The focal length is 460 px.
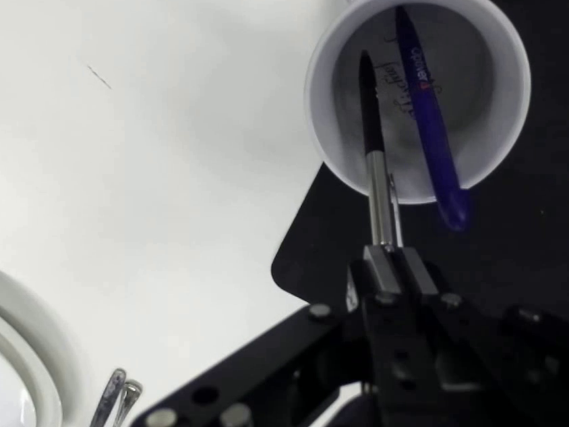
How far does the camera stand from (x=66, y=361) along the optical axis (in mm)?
447

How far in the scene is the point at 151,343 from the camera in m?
0.412

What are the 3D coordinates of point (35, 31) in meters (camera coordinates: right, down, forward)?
(-0.166, -0.122, 0.318)

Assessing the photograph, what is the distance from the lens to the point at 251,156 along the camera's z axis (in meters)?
0.319

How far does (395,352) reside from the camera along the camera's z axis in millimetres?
96

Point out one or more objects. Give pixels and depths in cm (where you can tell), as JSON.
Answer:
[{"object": "blue plastic pen", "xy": [428, 117], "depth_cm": 20.2}, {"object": "slim silver-and-black pen", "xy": [374, 144]}]

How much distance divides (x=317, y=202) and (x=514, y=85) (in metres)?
0.161

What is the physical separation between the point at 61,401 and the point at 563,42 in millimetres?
524

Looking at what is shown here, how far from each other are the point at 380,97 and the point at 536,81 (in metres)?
0.087

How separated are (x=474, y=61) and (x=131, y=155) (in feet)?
0.774

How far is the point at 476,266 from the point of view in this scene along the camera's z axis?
30.9cm

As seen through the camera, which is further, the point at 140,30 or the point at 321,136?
the point at 140,30

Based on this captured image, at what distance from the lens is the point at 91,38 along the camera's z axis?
311mm

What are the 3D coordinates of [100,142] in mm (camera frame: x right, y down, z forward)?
(-133, -51, 341)

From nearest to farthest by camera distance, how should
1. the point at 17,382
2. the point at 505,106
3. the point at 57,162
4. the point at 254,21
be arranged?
the point at 505,106, the point at 254,21, the point at 57,162, the point at 17,382

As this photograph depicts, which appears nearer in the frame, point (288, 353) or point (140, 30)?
point (288, 353)

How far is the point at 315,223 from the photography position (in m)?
0.326

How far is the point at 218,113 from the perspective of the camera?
0.311 m
